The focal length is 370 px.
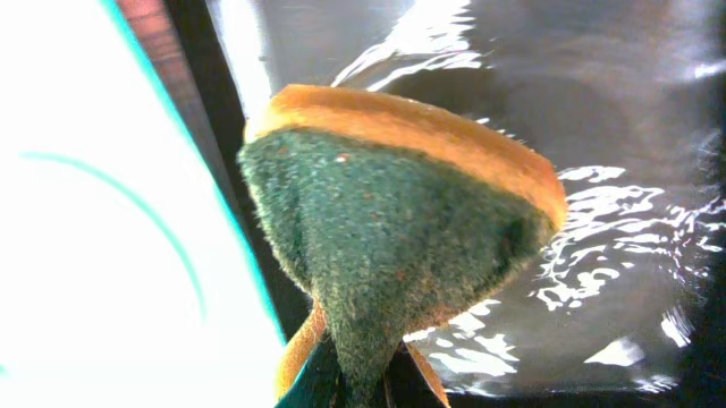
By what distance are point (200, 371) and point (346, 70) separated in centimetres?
22.8

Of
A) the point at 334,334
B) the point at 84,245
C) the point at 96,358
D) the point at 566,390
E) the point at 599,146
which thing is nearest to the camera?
the point at 334,334

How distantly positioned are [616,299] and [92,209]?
28.3 centimetres

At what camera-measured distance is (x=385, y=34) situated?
143 millimetres

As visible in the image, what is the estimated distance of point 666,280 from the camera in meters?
0.15

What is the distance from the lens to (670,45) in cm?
12.4

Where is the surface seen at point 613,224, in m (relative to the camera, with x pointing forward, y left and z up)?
(0.152, -0.105, -0.009)

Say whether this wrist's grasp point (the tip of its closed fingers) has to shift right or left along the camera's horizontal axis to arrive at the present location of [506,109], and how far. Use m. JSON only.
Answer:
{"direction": "right", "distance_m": 0.058}

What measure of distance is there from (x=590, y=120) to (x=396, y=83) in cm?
7.5

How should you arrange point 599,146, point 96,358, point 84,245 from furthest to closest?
1. point 96,358
2. point 84,245
3. point 599,146

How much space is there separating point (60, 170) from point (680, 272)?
0.32 meters

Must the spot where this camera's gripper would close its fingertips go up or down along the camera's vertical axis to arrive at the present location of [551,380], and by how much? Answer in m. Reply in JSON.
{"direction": "down", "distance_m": 0.057}

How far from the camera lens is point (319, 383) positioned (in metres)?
0.06

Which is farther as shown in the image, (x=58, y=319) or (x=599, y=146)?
(x=58, y=319)

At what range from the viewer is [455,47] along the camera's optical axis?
5.49 inches

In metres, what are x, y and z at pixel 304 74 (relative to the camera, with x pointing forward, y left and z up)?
(0.156, 0.023, 0.055)

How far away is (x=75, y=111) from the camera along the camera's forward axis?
0.635 feet

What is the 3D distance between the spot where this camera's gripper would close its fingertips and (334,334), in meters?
0.03

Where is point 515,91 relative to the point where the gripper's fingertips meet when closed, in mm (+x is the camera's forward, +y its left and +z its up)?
(46, -60, 78)

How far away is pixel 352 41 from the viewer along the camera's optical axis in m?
0.15

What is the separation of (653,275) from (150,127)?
0.24 meters

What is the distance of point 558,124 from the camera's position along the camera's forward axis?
0.464ft

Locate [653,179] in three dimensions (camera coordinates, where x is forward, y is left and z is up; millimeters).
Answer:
(141, -114, 9)

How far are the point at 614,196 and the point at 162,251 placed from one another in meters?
0.23

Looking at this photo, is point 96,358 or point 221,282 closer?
point 221,282

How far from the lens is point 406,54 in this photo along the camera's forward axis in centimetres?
14.4

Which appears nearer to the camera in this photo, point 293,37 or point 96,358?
point 293,37
